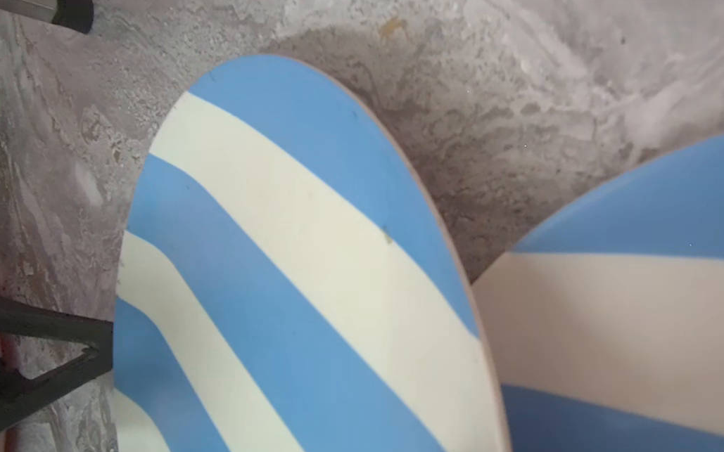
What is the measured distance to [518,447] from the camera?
9.6 centimetres

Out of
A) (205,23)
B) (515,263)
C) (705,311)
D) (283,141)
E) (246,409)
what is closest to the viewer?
(705,311)

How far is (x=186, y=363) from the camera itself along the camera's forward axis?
0.191 meters

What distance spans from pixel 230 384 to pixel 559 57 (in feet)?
0.455

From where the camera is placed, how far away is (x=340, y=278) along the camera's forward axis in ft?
0.413

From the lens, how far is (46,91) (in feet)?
0.977

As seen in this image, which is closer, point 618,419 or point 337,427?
point 618,419

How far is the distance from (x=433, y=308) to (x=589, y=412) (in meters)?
0.037

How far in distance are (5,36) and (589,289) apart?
0.371m

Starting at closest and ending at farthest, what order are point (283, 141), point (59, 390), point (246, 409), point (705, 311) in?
point (705, 311)
point (283, 141)
point (246, 409)
point (59, 390)

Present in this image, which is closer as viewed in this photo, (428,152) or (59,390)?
(428,152)

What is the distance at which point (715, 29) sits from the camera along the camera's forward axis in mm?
75

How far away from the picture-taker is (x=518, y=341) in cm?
9.5

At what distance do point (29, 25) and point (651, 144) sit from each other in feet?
1.100

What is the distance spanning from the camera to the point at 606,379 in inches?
3.28

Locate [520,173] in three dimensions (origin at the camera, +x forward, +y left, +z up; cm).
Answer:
(10.2, -3.6, 1.1)

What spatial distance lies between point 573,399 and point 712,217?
4.2cm

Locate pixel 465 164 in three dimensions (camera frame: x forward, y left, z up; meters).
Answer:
(0.113, -0.026, 0.014)

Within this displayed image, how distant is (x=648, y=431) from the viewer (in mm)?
78

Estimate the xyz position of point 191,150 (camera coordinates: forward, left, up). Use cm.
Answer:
(18.0, 5.5, 2.3)

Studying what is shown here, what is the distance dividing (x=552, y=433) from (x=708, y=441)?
29 millimetres

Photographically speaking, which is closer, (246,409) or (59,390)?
(246,409)

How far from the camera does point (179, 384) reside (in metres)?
0.196
